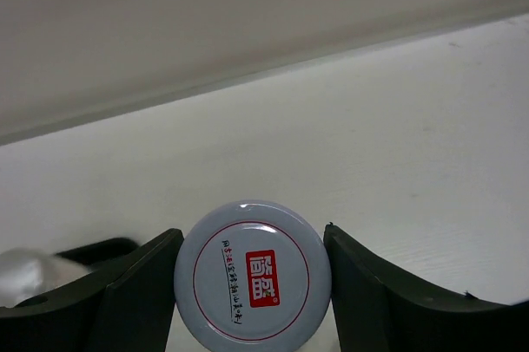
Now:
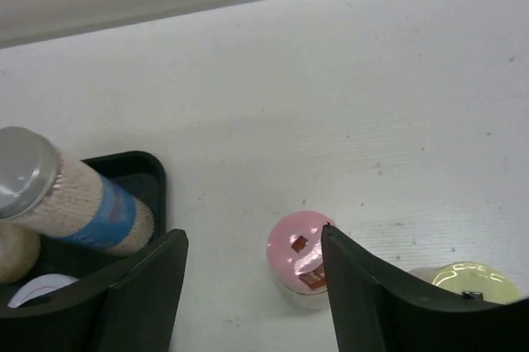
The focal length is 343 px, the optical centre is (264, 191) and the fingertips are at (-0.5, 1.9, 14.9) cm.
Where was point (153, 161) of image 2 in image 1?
[131, 246]
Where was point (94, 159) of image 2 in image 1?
[72, 251]
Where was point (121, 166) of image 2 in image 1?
[101, 252]
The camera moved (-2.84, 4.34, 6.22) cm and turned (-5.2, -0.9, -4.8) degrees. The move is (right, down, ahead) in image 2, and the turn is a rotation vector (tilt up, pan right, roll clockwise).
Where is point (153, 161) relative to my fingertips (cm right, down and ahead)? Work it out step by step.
In image 1: (131, 246)
Lens distortion: small
Without the rotation = (131, 246) rotated by (5.2, 0.9, 4.8) degrees = (136, 203)
Shift in y = 203 − 161 = 42 px
Pixels from centre = 203 − 191 = 12 px
Depth = (focal length × move down − pixels from centre × move ahead) / shift = (343 × 4.34 − 12 × 6.22) / 42 = (1488.62 − 74.64) / 42 = 1413.98 / 42 = 33.7 cm
Right of the camera = (x − centre x) × depth / focal length = (153 − 264) × 33.7 / 343 = -10.9 cm
Down from the camera = (y − centre y) × depth / focal length = (161 − 191) × 33.7 / 343 = -2.9 cm
Offset = (right, down, depth) − fingertips = (-10.9, -2.9, 33.7) − (-0.5, 1.9, 14.9) = (-10.4, -4.8, 18.8) cm
Would the fingertips close on that exact spot? no
